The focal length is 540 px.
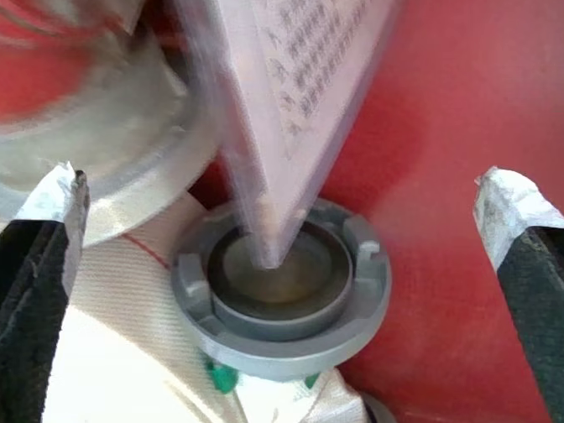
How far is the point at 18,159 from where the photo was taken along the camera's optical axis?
179 mm

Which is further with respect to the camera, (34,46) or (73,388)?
(73,388)

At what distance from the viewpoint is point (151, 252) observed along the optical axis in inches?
10.49

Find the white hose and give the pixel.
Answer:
(139,389)

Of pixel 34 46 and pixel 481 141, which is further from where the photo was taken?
pixel 481 141

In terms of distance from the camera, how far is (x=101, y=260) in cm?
24.8

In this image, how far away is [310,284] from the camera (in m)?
0.261

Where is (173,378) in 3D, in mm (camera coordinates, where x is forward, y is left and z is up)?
(263, 53, -81)

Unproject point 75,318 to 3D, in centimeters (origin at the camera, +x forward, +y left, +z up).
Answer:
(24.0, 9.2, -4.8)

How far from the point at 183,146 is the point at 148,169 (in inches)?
0.59

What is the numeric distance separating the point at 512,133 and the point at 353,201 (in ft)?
0.284

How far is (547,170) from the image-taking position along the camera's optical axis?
251 millimetres

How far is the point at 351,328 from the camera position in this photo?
0.797 ft

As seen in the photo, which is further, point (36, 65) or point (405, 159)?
point (405, 159)

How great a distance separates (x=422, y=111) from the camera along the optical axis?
9.65 inches

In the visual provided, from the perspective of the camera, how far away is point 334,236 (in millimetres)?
274

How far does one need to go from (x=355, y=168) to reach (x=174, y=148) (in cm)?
11.8
